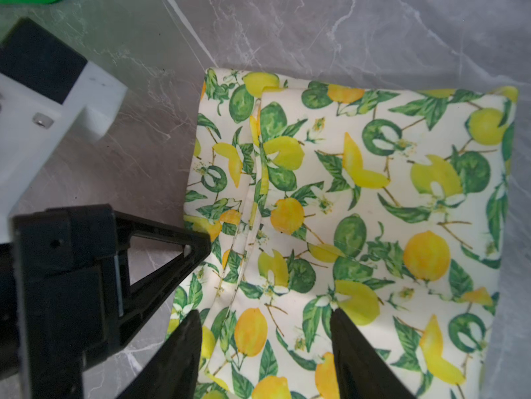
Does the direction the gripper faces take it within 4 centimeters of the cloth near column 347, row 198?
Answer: nope
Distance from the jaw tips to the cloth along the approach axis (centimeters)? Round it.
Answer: 6 centimeters
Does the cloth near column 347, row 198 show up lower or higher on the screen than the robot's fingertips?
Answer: higher
